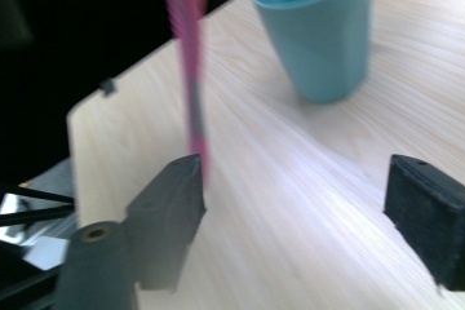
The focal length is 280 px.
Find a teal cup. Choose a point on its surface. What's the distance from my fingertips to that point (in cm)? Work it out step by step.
Where the fingertips would meet: pixel (291, 171), depth ~ 11.2 cm
Teal cup: pixel (317, 29), depth ~ 19.2 cm
Forward = object depth - fingertip depth = 19.2 - 11.2 = 8.0 cm
Right of the fingertips ~ 2.4 cm
Down from the fingertips ~ -9.3 cm
Total distance = sqrt(forward**2 + right**2 + down**2) = sqrt(8.0**2 + 2.4**2 + (-9.3)**2) = 12.5 cm
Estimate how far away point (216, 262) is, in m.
0.207
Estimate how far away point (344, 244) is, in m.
0.184
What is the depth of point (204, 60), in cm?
38.5
